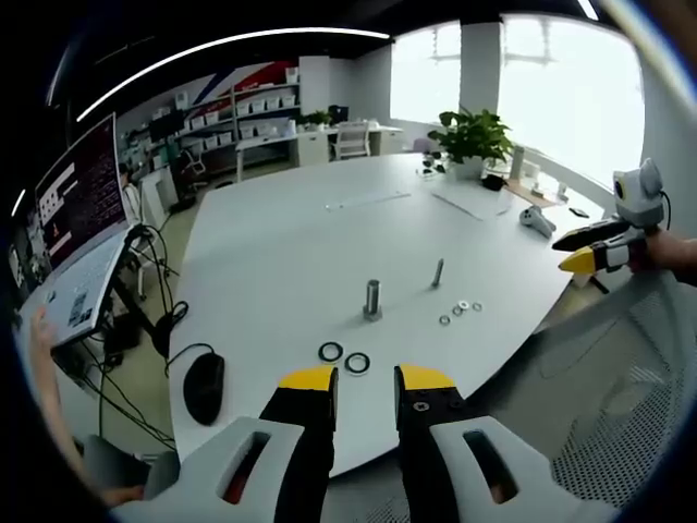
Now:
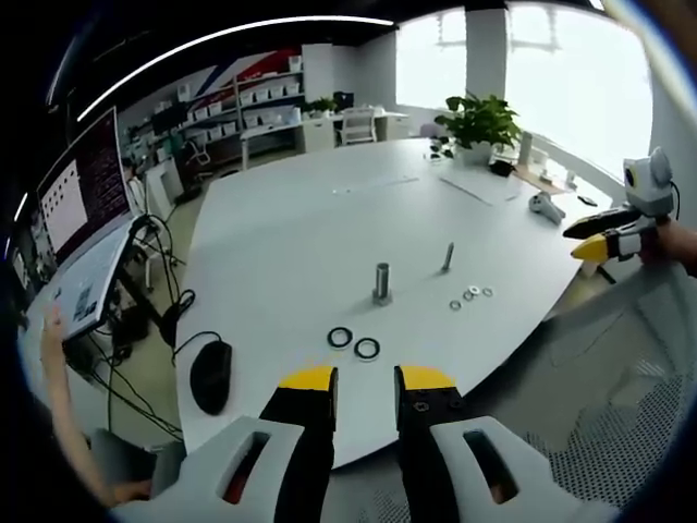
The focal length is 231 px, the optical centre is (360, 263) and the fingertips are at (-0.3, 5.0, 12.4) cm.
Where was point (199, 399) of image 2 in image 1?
[192, 409]
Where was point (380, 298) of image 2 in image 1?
[370, 313]
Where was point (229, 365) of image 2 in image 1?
[221, 377]
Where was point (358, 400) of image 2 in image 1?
[350, 412]
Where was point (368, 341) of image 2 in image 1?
[358, 356]
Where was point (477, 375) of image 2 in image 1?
[471, 387]
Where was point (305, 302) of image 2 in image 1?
[297, 316]
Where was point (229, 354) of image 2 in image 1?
[221, 367]
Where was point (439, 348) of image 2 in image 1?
[429, 362]
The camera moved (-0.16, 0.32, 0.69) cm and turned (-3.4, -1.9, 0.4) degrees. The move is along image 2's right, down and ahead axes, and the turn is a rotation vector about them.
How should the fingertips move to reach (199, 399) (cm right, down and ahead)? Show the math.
Same point in image 1: (192, 409)
Lens distortion: too large to triangulate
Depth by eye ≈ 21.0 cm
Right of the camera ≈ -21.3 cm
Down from the camera ≈ 18.0 cm
From the fingertips = (right, down, depth) − fingertips = (-21.3, 18.0, 21.0) − (-0.3, 5.0, 12.4) = (-21.0, 13.0, 8.6) cm
Between the fingers? no
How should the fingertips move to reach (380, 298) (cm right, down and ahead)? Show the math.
Same point in image 1: (370, 313)
Lens distortion: small
With the camera's turn undone = (370, 313) rotated by (3.4, 1.9, -0.4) degrees = (378, 299)
Shift in x = 378 − 380 = -2 px, too small to triangulate
Depth by eye ≈ 35.4 cm
Right of the camera = (x − centre x) × depth / focal length = (380 − 360) × 35.4 / 231 = 3.1 cm
Down from the camera = (y − centre y) × depth / focal length = (298 − 263) × 35.4 / 231 = 5.4 cm
From the fingertips = (right, down, depth) − fingertips = (3.1, 5.4, 35.4) − (-0.3, 5.0, 12.4) = (3.4, 0.4, 23.0) cm
Between the fingers? no
